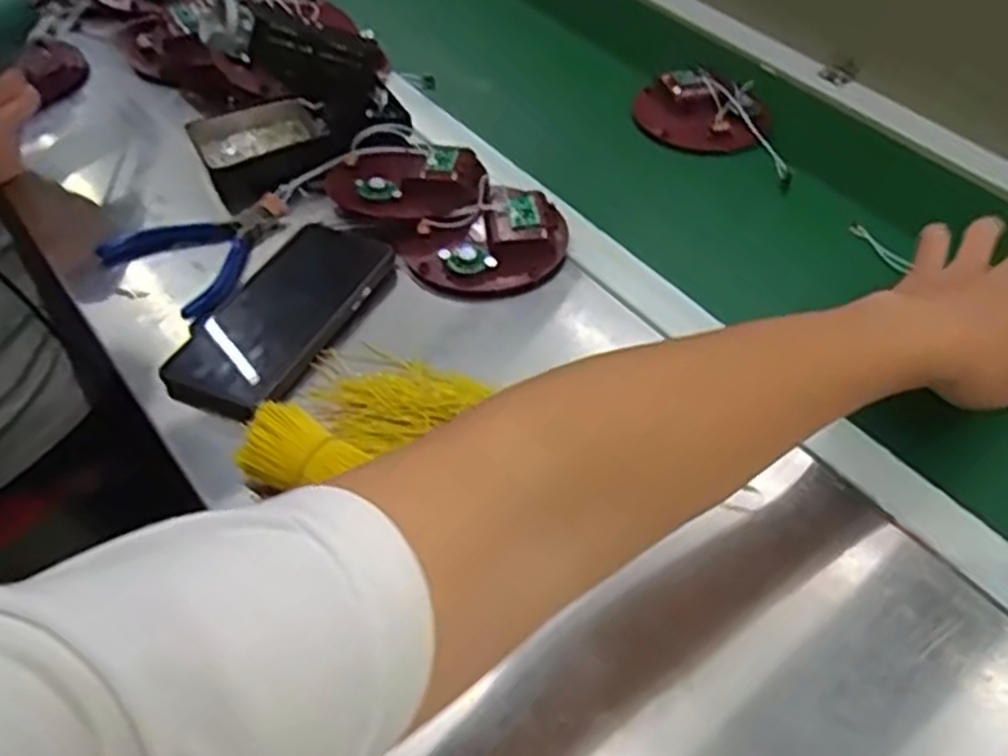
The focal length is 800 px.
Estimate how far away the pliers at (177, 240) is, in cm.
58.1
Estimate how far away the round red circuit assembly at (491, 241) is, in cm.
57.8
